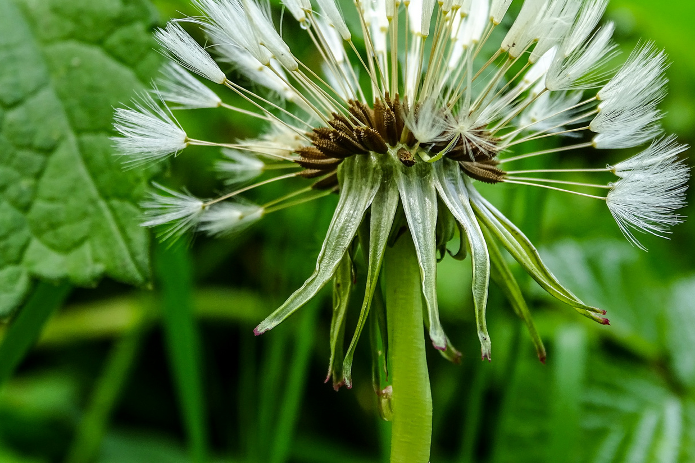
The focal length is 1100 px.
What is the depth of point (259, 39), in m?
0.084
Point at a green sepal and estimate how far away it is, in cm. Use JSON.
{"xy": [373, 253], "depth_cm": 7.5}
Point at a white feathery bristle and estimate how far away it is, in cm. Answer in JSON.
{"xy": [631, 102], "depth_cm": 8.2}
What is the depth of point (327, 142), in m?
0.080
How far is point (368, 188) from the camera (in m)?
0.078
